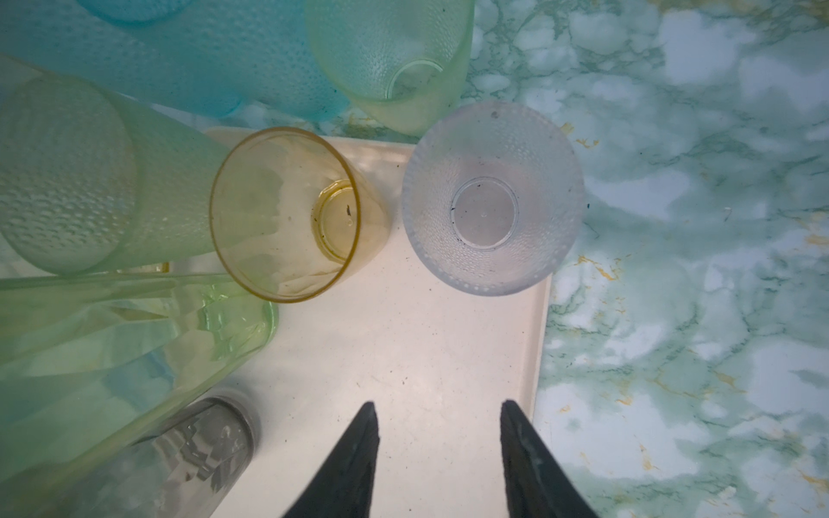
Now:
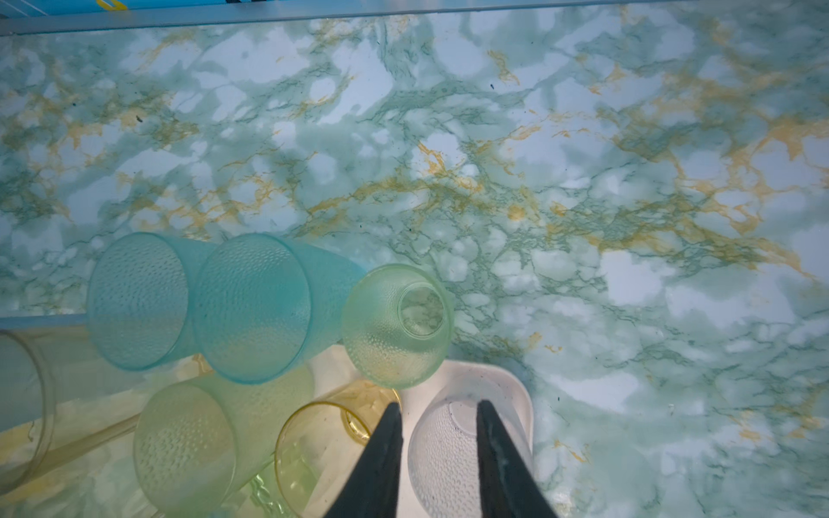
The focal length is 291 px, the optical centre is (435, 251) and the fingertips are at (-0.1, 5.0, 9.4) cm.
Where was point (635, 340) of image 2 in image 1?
[693, 129]
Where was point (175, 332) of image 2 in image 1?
out of view
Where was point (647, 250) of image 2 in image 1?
[723, 9]
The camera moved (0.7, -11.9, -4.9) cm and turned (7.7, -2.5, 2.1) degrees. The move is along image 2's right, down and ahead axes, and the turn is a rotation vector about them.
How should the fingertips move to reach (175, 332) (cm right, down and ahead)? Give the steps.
In image 1: out of view, so can't triangulate
Estimated depth ≈ 17.2 cm
Right of the camera ≈ -15.5 cm
Down from the camera ≈ 4.5 cm
Offset = (right, down, depth) − fingertips = (-15.5, 4.5, 17.2) − (-0.1, 5.0, 9.4) = (-15.4, -0.5, 7.8) cm
Between the fingers? no
